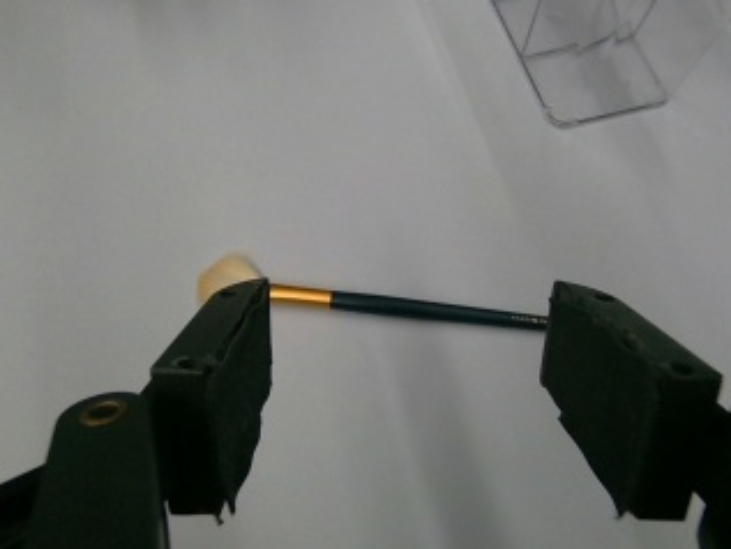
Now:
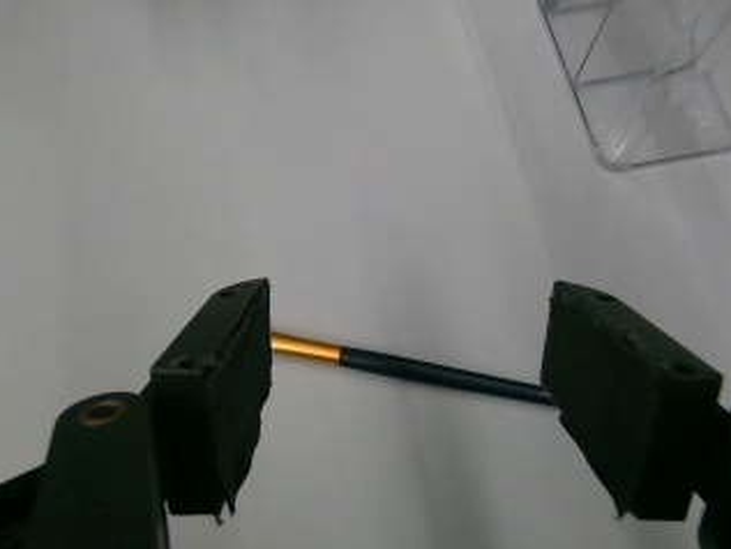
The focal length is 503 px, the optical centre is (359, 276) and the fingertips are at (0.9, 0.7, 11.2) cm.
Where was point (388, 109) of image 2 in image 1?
[359, 88]
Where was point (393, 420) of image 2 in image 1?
[381, 358]
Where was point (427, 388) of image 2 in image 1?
[413, 322]
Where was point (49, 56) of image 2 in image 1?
[45, 57]
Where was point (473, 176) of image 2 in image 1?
[440, 140]
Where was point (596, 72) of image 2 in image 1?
[539, 46]
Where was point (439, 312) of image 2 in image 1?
[418, 256]
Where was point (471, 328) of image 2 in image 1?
[448, 266]
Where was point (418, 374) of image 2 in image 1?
[405, 311]
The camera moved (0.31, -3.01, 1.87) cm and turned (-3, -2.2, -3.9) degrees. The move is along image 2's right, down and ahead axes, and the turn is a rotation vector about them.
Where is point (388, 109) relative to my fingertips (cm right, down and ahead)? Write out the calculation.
In image 1: (359, 88)
Lens distortion: small
Without the rotation = (359, 88) rotated by (3, 2.2, 3.9) degrees = (393, 58)
Disparity in y = 58 − 109 = -51 px
Pixels from centre = 58 − 276 = -218 px
Depth = (focal length × move down − pixels from centre × move ahead) ÷ disparity = (503 × (-3.01) − (-218) × 1.87) ÷ (-51) = (-1514.03 − (-407.66)) ÷ (-51) = -1106.37 ÷ (-51) = 21.7 cm
Right of the camera = (x − centre x) × depth ÷ focal length = (388 − 359) × 21.7 ÷ 503 = 1.3 cm
Down from the camera = (y − centre y) × depth ÷ focal length = (109 − 276) × 21.7 ÷ 503 = -7.2 cm
Offset = (right, down, depth) − fingertips = (1.3, -7.2, 21.7) − (0.9, 0.7, 11.2) = (0.4, -7.9, 10.5) cm
Between the fingers? no
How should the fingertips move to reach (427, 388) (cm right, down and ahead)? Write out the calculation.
In image 1: (413, 322)
Lens distortion: small
Without the rotation = (413, 322) rotated by (3, 2.2, 3.9) degrees = (430, 300)
Disparity in y = 300 − 388 = -88 px
Pixels from centre = 300 − 276 = 24 px
Depth = (focal length × move down − pixels from centre × move ahead) ÷ disparity = (503 × (-3.01) − 24 × 1.87) ÷ (-88) = (-1514.03 − 44.88) ÷ (-88) = -1558.91 ÷ (-88) = 17.7 cm
Right of the camera = (x − centre x) × depth ÷ focal length = (427 − 359) × 17.7 ÷ 503 = 2.4 cm
Down from the camera = (y − centre y) × depth ÷ focal length = (388 − 276) × 17.7 ÷ 503 = 3.9 cm
Offset = (right, down, depth) − fingertips = (2.4, 3.9, 17.7) − (0.9, 0.7, 11.2) = (1.5, 3.2, 6.5) cm
Between the fingers? no
